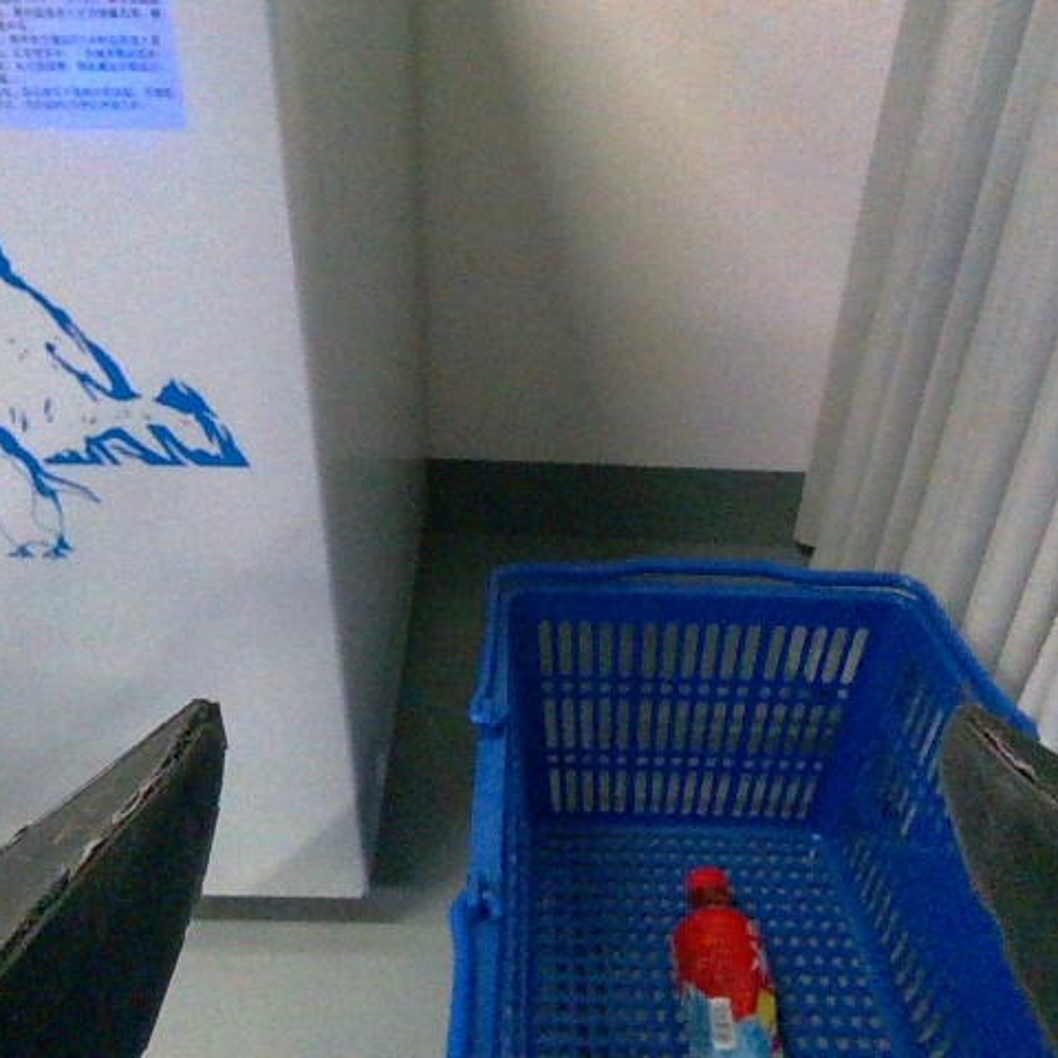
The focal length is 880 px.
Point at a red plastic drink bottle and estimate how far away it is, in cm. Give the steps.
Location: (719, 959)
Endpoints: (678, 971), (763, 958)
Span in the image = sqrt((763 - 678)^2 + (971 - 958)^2) = 86 px
Real span: about 5.9 cm
Distance from the camera = focal length * real span / span in the image = 880 * 5.9 / 86 = 60.4 cm
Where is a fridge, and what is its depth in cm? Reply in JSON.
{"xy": [113, 450], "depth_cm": 43.4}
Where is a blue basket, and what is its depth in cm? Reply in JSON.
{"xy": [675, 715], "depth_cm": 69.7}
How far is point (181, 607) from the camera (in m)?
0.484
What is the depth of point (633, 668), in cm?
66.7
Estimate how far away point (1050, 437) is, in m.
0.558
